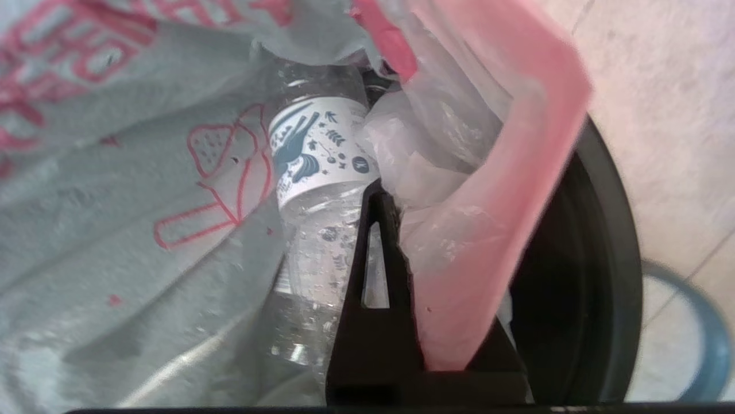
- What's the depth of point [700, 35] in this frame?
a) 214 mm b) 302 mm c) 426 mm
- b) 302 mm
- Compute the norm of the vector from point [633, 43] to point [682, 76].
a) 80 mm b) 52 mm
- b) 52 mm
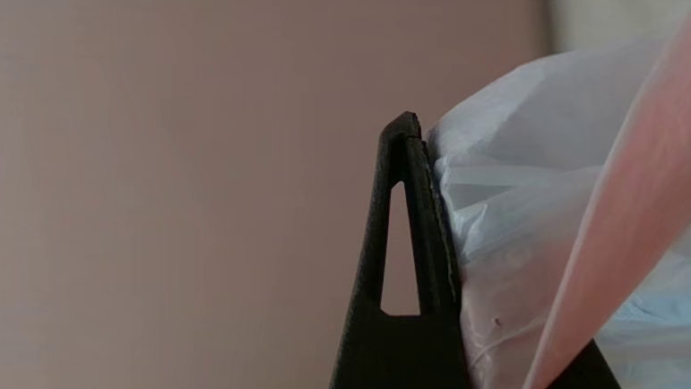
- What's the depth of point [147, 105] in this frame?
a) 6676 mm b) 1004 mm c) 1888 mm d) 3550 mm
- b) 1004 mm
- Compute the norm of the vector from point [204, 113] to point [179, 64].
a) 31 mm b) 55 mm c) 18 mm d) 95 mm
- d) 95 mm
